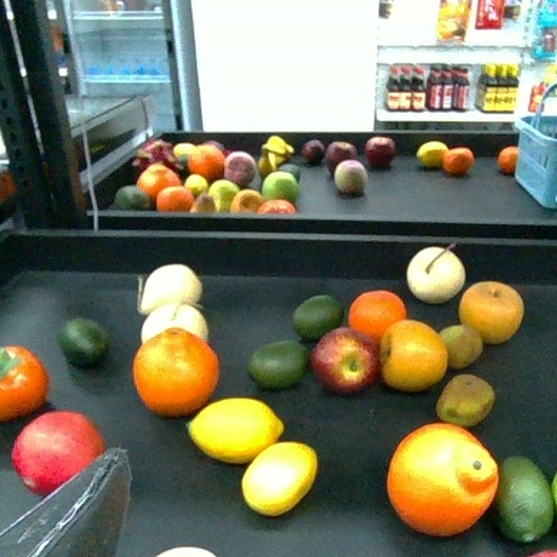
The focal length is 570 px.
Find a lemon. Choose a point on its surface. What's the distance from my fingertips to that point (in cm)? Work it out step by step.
Where the fingertips would meet: pixel (354, 473), depth ~ 10.0 cm
Lemon: pixel (282, 477), depth ~ 53.7 cm
Ahead = object depth - fingertip depth = 53.7 - 10.0 = 43.7 cm
Right of the fingertips ~ -3.4 cm
Down from the fingertips ~ 10.2 cm
Straight-line distance = sqrt(ahead**2 + right**2 + down**2) = sqrt(43.7**2 + (-3.4)**2 + 10.2**2) = 45.0 cm
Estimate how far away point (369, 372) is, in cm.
68.9
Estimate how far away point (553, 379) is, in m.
0.736
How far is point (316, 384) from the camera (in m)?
0.718
